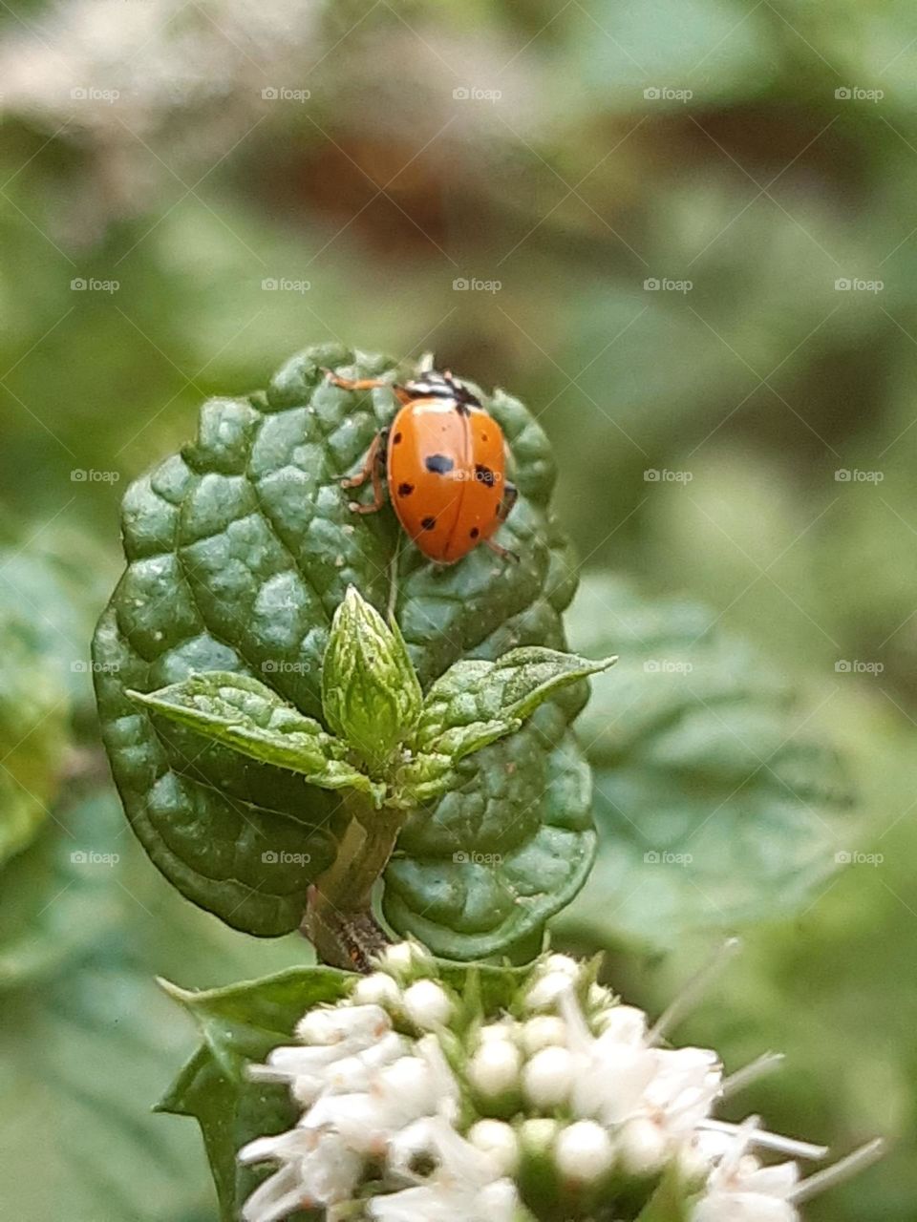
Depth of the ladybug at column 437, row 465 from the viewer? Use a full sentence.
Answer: The image puts the ladybug at column 437, row 465 at a depth of 6 cm.
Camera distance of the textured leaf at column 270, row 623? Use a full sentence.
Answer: The textured leaf at column 270, row 623 appears at a camera distance of 5 cm.
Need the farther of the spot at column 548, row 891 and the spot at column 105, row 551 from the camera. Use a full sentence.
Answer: Between the spot at column 548, row 891 and the spot at column 105, row 551, the more distant from the lens is the spot at column 105, row 551.
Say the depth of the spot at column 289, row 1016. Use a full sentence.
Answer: From the viewpoint of this photo, the spot at column 289, row 1016 is 5 cm away.
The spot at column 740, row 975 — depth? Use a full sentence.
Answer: The z-distance from the camera to the spot at column 740, row 975 is 7 cm.
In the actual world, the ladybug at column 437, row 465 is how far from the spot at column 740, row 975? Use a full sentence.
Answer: distance from the ladybug at column 437, row 465 to the spot at column 740, row 975 is roughly 3 cm
